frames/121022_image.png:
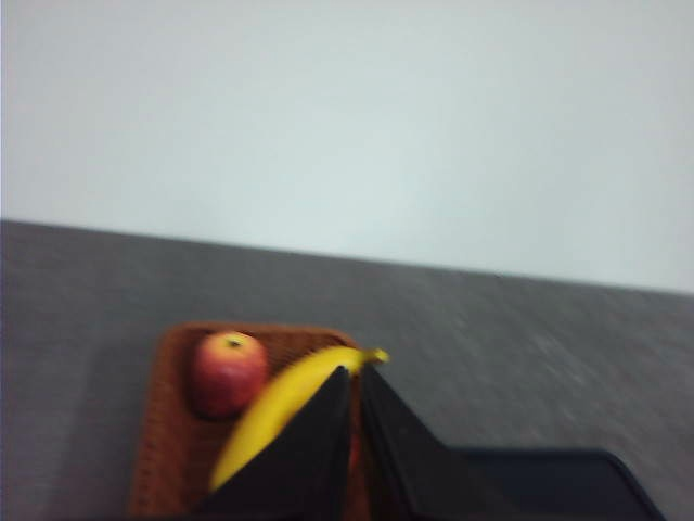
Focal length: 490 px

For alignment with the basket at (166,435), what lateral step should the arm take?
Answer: Left: 5.7 in
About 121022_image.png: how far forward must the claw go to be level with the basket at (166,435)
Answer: About 8.0 in
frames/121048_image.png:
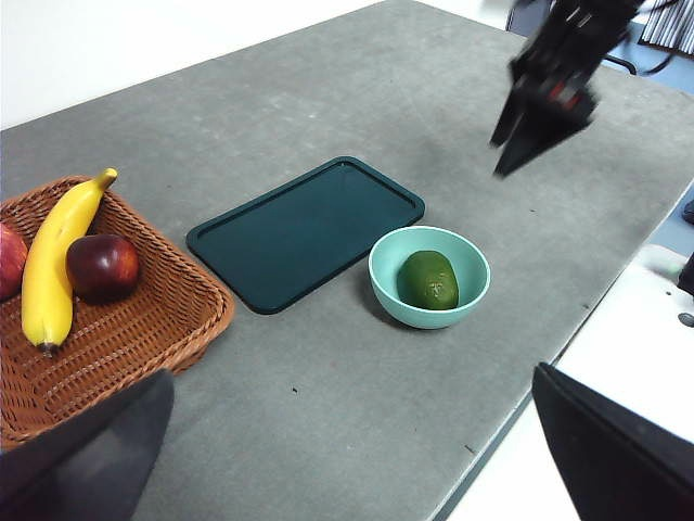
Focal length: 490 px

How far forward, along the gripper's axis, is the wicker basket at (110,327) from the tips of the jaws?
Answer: About 12.6 in
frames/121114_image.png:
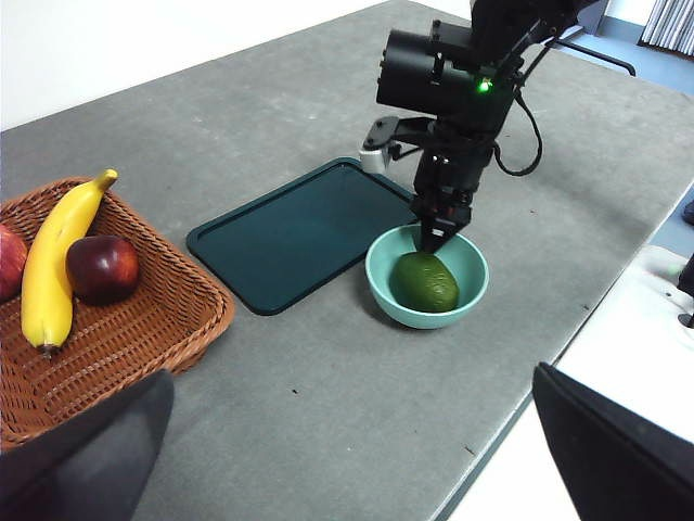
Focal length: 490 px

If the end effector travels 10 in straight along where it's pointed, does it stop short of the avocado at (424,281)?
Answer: Yes
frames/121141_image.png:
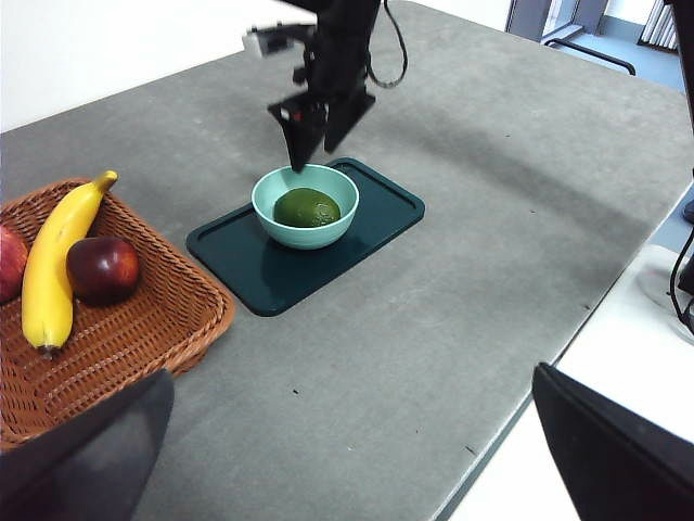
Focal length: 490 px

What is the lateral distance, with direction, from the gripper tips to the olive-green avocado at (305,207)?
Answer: Left: 2.3 in
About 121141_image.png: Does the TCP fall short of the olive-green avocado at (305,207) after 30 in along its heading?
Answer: No
